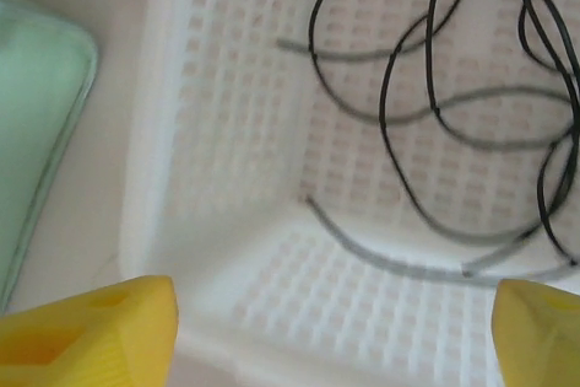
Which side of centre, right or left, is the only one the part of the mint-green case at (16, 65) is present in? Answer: Left
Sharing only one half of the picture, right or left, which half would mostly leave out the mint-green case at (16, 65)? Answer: Right
